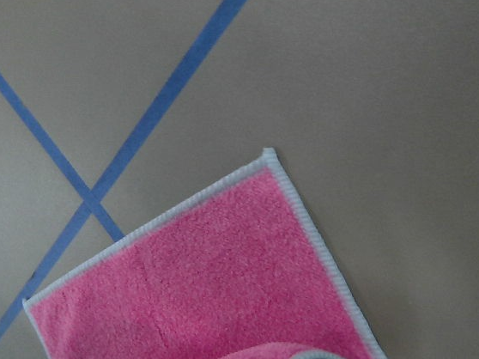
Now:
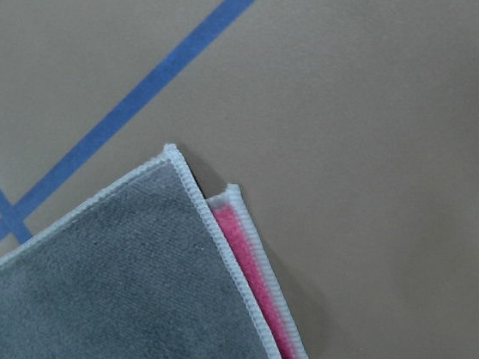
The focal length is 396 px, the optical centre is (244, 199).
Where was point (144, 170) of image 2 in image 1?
moved
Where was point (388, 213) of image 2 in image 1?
[424, 159]
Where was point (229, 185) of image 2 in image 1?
[265, 149]
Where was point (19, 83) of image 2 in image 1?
[82, 83]
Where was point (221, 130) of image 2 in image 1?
[252, 99]
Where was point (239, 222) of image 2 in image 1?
[278, 184]
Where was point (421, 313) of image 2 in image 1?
[470, 259]
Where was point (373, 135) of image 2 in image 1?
[401, 80]
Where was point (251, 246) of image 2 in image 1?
[291, 205]
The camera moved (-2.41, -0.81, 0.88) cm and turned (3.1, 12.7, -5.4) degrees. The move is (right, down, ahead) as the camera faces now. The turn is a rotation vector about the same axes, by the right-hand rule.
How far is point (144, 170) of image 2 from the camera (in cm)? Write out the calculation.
Match in image 1: it moved, so can't triangulate
Estimated depth ≈ 19.2 cm
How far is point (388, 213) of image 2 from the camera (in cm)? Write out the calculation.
Match in image 1: (424, 159)
Lens distortion: small
With the camera's turn undone = (424, 159) rotated by (-3.1, -12.7, 5.4) degrees = (328, 195)
Shift in x = 328 - 388 = -60 px
Pixels from centre = 328 - 244 = 84 px
Depth = (focal length × move right - pixels from centre × move ahead) / shift = (396 × (-2.41) - 84 × 0.88) / (-60) = (-954.36 - 73.92) / (-60) = -1028.28 / (-60) = 17.1 cm
